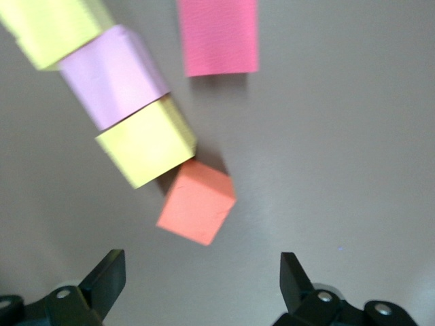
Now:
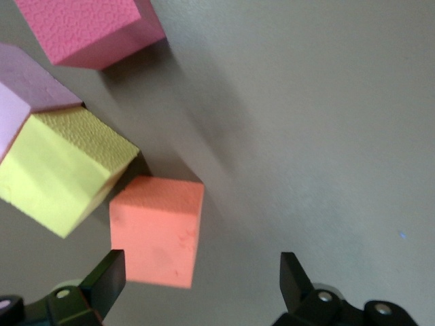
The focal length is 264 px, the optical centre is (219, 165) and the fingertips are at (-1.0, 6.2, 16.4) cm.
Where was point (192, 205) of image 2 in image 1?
[231, 192]
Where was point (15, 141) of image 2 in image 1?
[138, 113]
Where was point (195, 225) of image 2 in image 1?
[230, 206]
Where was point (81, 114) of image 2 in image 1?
[170, 103]
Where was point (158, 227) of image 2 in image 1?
[206, 200]
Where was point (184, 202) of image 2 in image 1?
[226, 188]
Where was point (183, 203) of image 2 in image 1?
[226, 189]
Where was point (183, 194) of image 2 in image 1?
[222, 182]
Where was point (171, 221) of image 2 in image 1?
[216, 198]
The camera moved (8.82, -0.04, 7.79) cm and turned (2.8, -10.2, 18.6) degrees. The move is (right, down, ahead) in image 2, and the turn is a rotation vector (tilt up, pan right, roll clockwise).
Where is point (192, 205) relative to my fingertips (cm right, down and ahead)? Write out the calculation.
Same point in image 1: (231, 192)
Lens distortion: small
With the camera's turn undone = (231, 192) rotated by (-2.8, 10.2, -18.6) degrees = (289, 193)
Shift in x = 289 − 192 = 97 px
Pixels from centre = 289 − 219 = 70 px
Depth = (focal length × move right − pixels from centre × move ahead) / shift = (264 × 8.82 − 70 × 7.79) / 97 = (2328.48 − 545.3) / 97 = 1783.18 / 97 = 18.4 cm
Right of the camera = (x − centre x) × depth / focal length = (192 − 219) × 18.4 / 264 = -1.9 cm
Down from the camera = (y − centre y) × depth / focal length = (205 − 165) × 18.4 / 264 = 2.8 cm
From the fingertips = (right, down, depth) − fingertips = (-1.9, 2.8, 18.4) − (-1.0, 6.2, 16.4) = (-0.9, -3.4, 2.0) cm
Would the fingertips close on that exact spot? no
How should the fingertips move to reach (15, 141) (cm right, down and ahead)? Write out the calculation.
Same point in image 1: (138, 113)
Lens distortion: small
With the camera's turn undone = (138, 113) rotated by (-2.8, 10.2, -18.6) degrees = (177, 148)
Shift in x = 177 − 15 = 162 px
Pixels from centre = 177 − 219 = -42 px
Depth = (focal length × move right − pixels from centre × move ahead) / shift = (264 × 8.82 − (-42) × 7.79) / 162 = (2328.48 − (-327.18)) / 162 = 2655.66 / 162 = 16.4 cm
Right of the camera = (x − centre x) × depth / focal length = (15 − 219) × 16.4 / 264 = -12.7 cm
Down from the camera = (y − centre y) × depth / focal length = (141 − 165) × 16.4 / 264 = -1.5 cm
From the fingertips = (right, down, depth) − fingertips = (-12.7, -1.5, 16.4) − (-1.0, 6.2, 16.4) = (-11.7, -7.7, 0.0) cm
Would the fingertips close on that exact spot? no
